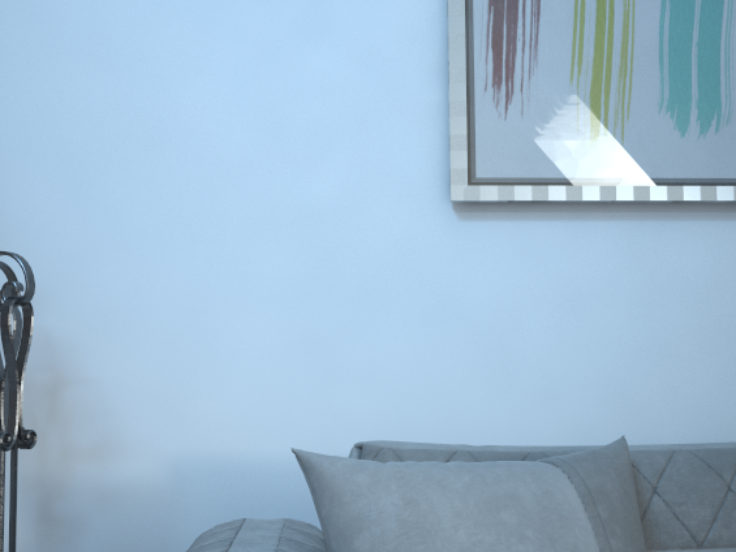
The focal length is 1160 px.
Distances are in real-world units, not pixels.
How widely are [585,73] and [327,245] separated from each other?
658mm

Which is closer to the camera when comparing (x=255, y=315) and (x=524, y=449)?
(x=524, y=449)

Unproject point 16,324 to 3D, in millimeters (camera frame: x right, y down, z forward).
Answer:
(-655, 91, 2187)

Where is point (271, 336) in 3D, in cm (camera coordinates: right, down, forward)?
(-20, 12, 240)

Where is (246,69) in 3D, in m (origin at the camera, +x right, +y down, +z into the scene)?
(-0.25, -0.44, 2.44)

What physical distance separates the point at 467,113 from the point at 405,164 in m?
0.17

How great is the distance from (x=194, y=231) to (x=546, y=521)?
1.16 metres

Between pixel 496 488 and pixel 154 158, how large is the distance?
1.21m

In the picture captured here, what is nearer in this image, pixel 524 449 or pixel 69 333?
pixel 524 449

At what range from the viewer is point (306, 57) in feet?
8.04

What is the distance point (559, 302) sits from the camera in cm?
242

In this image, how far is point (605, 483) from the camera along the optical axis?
5.28 feet

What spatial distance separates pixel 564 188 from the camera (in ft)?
7.90

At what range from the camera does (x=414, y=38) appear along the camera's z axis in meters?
2.46

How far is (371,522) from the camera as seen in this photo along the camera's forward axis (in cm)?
146

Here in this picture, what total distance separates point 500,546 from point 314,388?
978 mm

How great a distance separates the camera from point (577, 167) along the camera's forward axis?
242 cm

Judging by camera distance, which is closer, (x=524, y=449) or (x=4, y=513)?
(x=524, y=449)

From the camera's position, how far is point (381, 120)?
2.44 metres

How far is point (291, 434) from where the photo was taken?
2.38 m

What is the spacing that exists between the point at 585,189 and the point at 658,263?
0.23m
